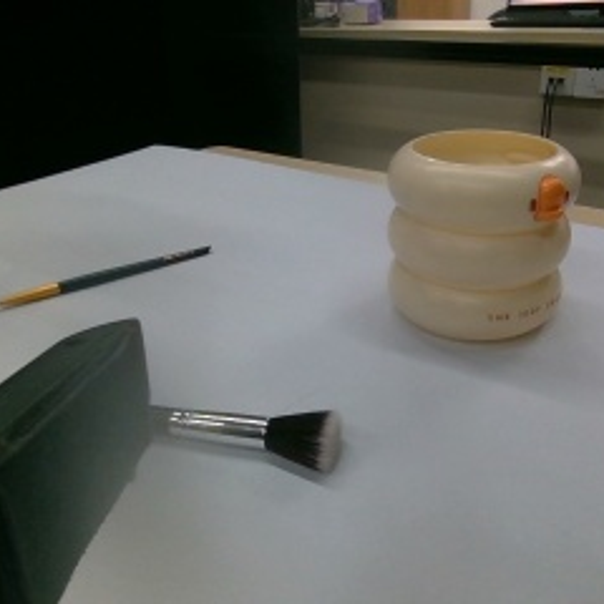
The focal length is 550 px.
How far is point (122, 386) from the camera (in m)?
0.076
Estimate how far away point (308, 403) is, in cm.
26.5
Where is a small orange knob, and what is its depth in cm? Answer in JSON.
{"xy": [549, 197], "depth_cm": 26.0}
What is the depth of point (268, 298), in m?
0.356
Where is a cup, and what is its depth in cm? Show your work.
Position in the image: (476, 237)
Endpoints: (388, 235), (570, 235)
Apparent size = 570 - 388 = 182 px
Physical size ≈ 9.7 cm
Distance from the camera = focal length · physical size / apparent size = 550 · 9.7 / 182 = 29.3 cm
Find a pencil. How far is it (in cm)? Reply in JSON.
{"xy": [101, 275], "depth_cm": 37.9}
